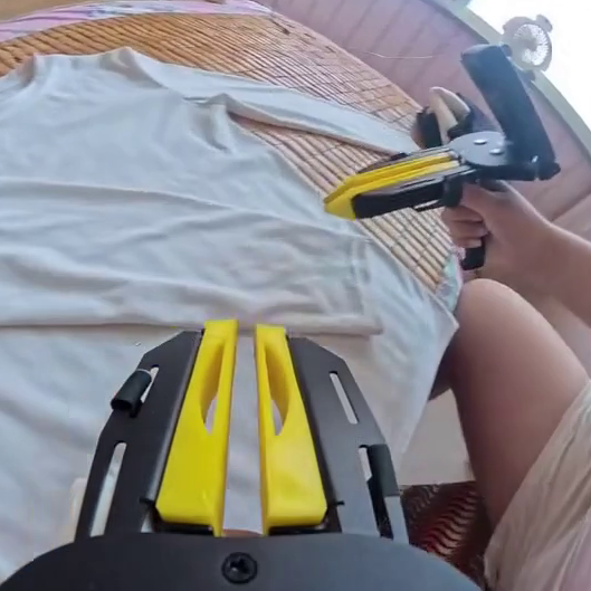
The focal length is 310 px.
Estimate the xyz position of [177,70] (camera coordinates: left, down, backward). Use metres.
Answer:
(0.182, -0.379, -0.425)

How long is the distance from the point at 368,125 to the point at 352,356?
537mm

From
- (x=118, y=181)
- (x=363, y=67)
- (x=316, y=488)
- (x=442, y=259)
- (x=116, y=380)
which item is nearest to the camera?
(x=316, y=488)

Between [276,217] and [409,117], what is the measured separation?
75.8 cm

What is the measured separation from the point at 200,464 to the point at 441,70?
6.125 feet

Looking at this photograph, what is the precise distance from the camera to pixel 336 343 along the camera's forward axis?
299 mm

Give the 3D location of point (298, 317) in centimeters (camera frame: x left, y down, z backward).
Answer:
(-0.3, 2.1, -29.1)

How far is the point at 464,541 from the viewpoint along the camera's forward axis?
32.2 cm

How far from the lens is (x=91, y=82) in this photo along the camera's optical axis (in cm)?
33.3

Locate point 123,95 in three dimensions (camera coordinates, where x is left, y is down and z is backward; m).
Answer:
(0.226, -0.284, -0.344)

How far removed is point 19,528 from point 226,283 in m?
0.251

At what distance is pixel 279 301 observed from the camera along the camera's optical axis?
0.291 meters

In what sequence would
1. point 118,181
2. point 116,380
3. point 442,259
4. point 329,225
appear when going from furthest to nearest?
point 442,259 > point 329,225 > point 118,181 > point 116,380

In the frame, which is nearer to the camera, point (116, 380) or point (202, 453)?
point (202, 453)

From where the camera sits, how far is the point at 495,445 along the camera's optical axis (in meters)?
0.353

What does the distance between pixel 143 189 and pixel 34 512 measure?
0.964ft

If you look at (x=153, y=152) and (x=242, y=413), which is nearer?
(x=242, y=413)

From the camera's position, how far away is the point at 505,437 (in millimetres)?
344

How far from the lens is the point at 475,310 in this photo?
1.518 ft

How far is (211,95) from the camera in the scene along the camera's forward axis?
0.407m

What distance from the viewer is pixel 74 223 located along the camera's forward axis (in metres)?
0.233

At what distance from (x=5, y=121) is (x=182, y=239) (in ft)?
0.974

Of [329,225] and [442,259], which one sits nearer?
[329,225]
